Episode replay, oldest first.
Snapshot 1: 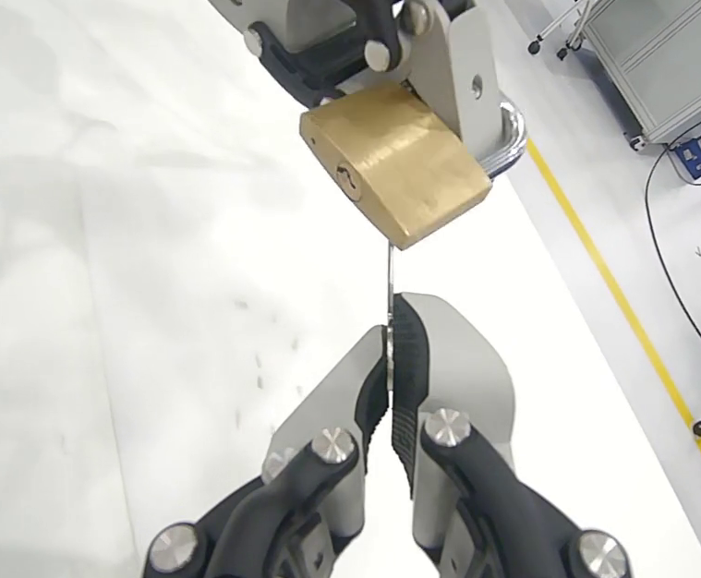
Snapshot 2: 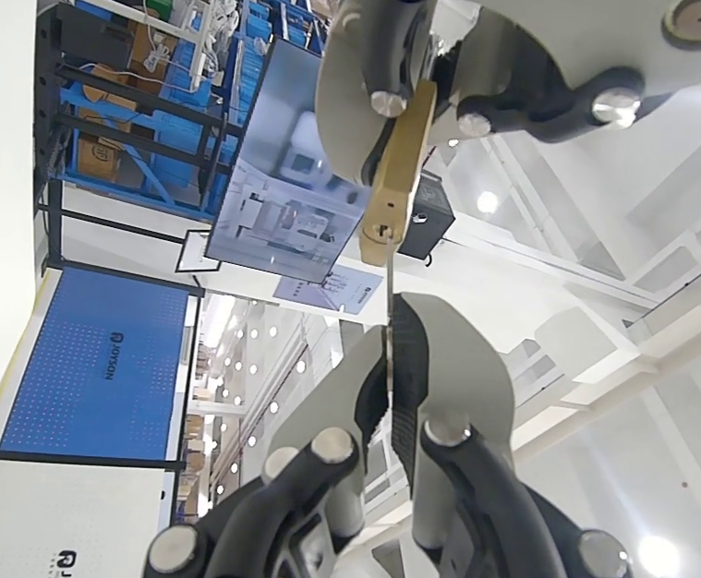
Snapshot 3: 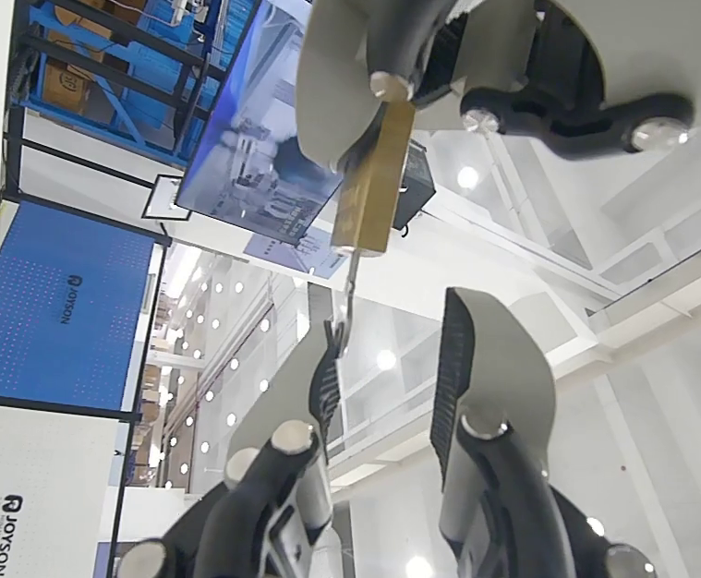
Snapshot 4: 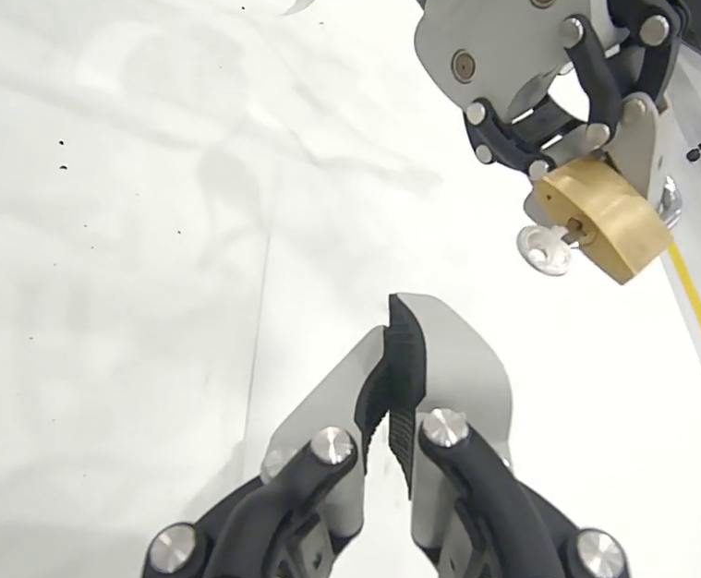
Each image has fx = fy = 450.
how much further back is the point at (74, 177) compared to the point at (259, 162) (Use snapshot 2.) 37.7 cm
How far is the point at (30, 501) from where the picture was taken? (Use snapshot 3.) 215.6 cm
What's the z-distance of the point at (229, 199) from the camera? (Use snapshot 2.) 231.7 cm
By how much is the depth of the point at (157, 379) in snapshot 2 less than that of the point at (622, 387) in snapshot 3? 117.8 cm
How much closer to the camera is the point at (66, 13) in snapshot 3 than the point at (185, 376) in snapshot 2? 81.5 cm
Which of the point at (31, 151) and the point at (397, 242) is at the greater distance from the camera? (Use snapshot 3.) the point at (397, 242)
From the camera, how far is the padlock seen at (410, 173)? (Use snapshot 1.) 11.6 cm
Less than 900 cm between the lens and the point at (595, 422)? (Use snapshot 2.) yes
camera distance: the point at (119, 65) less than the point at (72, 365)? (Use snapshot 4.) no
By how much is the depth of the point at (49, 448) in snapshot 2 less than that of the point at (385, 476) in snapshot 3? 346.3 cm
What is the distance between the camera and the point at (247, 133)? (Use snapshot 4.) 31.3 cm
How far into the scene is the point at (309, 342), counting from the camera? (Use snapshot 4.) 25.9 cm
